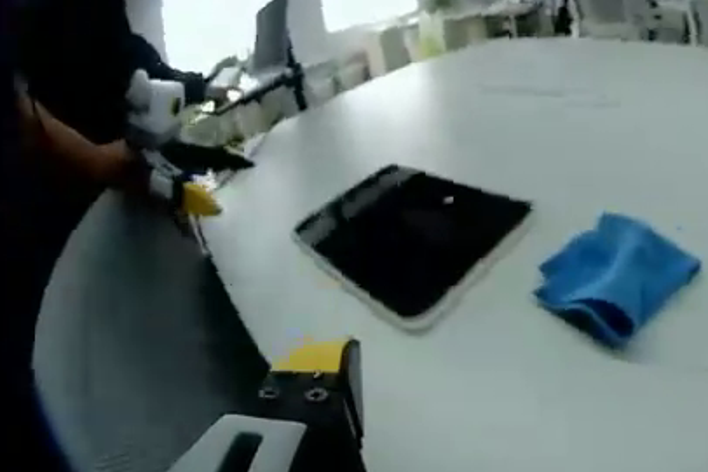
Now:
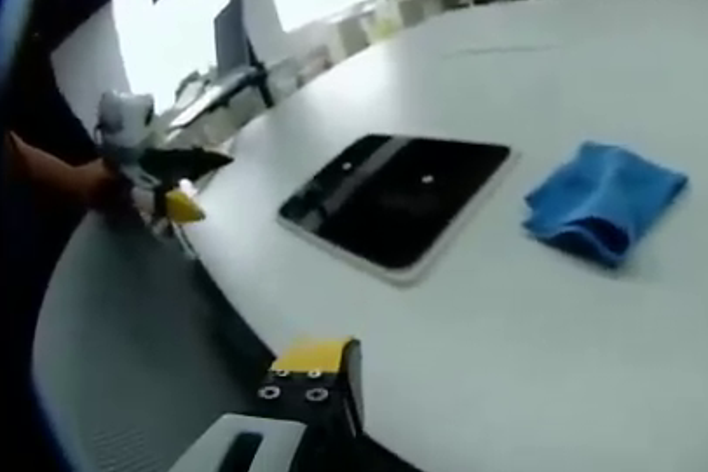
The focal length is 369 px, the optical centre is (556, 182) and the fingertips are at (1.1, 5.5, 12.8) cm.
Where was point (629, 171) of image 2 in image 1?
[645, 251]
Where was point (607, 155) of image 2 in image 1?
[627, 231]
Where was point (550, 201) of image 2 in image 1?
[563, 271]
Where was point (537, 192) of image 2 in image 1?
[552, 261]
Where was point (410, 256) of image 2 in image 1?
[421, 306]
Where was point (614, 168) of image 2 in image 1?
[631, 246]
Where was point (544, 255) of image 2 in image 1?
[552, 325]
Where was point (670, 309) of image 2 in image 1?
[669, 394]
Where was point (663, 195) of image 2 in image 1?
[675, 281]
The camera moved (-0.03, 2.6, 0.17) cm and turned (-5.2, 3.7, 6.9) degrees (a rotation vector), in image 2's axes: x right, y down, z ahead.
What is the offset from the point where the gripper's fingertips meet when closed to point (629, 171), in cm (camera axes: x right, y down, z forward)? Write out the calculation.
Match in image 1: (645, 251)
Lens distortion: small
Corrected for the turn = (645, 251) rotated by (5.2, -3.7, -6.9) degrees = (625, 207)
Shift in y = 207 - 171 = 36 px
Pixels from centre = 207 - 182 = 25 px
Depth = (focal length * move down - pixels from centre * move ahead) / shift = (369 * 2.6 - 25 * 0.17) / 36 = (959.4 - 4.25) / 36 = 955.15 / 36 = 26.5 cm
Right of the camera = (x - centre x) * depth / focal length = (629 - 556) * 26.5 / 369 = 5.2 cm
Down from the camera = (y - centre y) * depth / focal length = (171 - 182) * 26.5 / 369 = -0.8 cm
From the fingertips = (right, down, depth) - fingertips = (5.2, -0.8, 26.5) - (1.1, 5.5, 12.8) = (4.1, -6.3, 13.7) cm
Would closing now pinch that exact spot? no
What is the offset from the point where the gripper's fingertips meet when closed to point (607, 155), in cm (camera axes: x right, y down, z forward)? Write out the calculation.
Match in image 1: (627, 231)
Lens distortion: small
Corrected for the turn = (627, 231) rotated by (5.2, -3.7, -6.9) degrees = (605, 190)
Shift in y = 190 - 155 = 35 px
Pixels from centre = 190 - 182 = 8 px
Depth = (focal length * move down - pixels from centre * move ahead) / shift = (369 * 2.6 - 8 * 0.17) / 35 = (959.4 - 1.36) / 35 = 958.04 / 35 = 27.4 cm
Right of the camera = (x - centre x) * depth / focal length = (607 - 556) * 27.4 / 369 = 3.8 cm
Down from the camera = (y - centre y) * depth / focal length = (155 - 182) * 27.4 / 369 = -2.0 cm
From the fingertips = (right, down, depth) - fingertips = (3.8, -2.0, 27.4) - (1.1, 5.5, 12.8) = (2.7, -7.5, 14.6) cm
Would closing now pinch that exact spot? no
